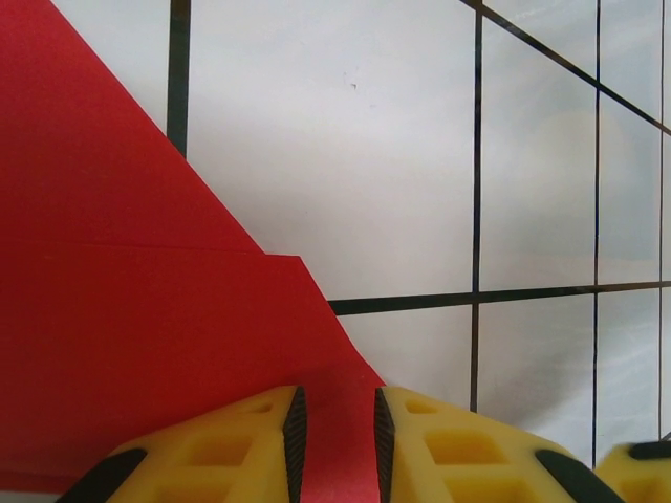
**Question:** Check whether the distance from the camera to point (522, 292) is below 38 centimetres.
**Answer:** Yes

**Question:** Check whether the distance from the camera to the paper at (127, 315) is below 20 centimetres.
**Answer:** Yes

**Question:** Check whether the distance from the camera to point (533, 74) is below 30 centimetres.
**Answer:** Yes

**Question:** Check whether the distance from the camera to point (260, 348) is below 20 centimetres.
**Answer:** Yes

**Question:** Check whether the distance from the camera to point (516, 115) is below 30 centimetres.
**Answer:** Yes

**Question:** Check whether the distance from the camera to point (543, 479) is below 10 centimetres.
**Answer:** Yes

